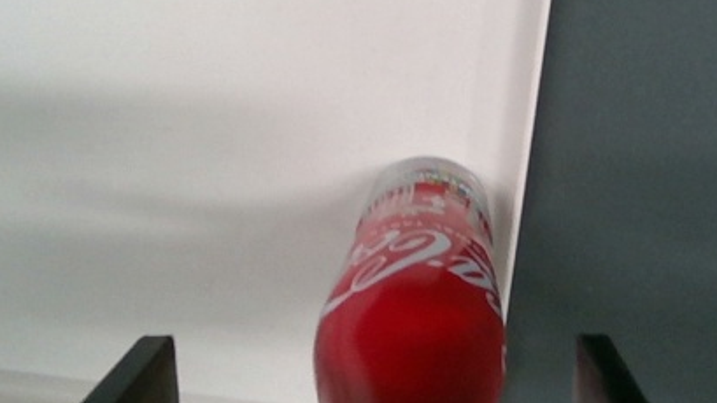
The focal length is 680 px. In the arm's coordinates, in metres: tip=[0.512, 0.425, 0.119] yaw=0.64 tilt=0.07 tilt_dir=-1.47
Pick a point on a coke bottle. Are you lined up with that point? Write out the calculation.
Coke bottle: at (414, 368)
Where the gripper would land: (369, 348)
Gap right in the picture ≈ 0.011 m
Gap up in the picture ≈ -0.002 m
Picture right, in the arm's axes = (cos(yaw), sin(yaw)) = (cos(0.64), sin(0.64)) = (0.802, 0.597)
Picture up, in the arm's axes = (-sin(yaw), cos(yaw)) = (-0.597, 0.802)
Move = gap right * picture right + gap up * picture up = 0.011 * (0.802, 0.597) + (-0.002) * (-0.597, 0.802) = (0.010, 0.005) m
Goal = tip + move = (0.512, 0.425) + (0.010, 0.005) = (0.522, 0.430) m
Length of the move = sqrt(0.010^2 + 0.005^2) = 0.011 m
Lined up (within 0.02 m)? 0.011 < 0.02, so yes
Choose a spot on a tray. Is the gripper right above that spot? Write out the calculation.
Tray: at (160, 46)
Where the gripper would land: (369, 348)
Gap right in the picture ≈ -0.099 m
Gap up in the picture ≈ 0.060 m
Picture right, in the arm's axes = (cos(yaw), sin(yaw)) = (cos(0.64), sin(0.64)) = (0.802, 0.597)
Picture up, in the arm's axes = (-sin(yaw), cos(yaw)) = (-0.597, 0.802)
Move = gap right * picture right + gap up * picture up = -0.099 * (0.802, 0.597) + 0.060 * (-0.597, 0.802) = (-0.115, -0.011) m
Goal = tip + move = (0.512, 0.425) + (-0.115, -0.011) = (0.397, 0.414) m
Length of the move = sqrt((-0.115)^2 + (-0.011)^2) = 0.116 m
Lined up (within 0.02 m)? 0.116 >= 0.02, so no
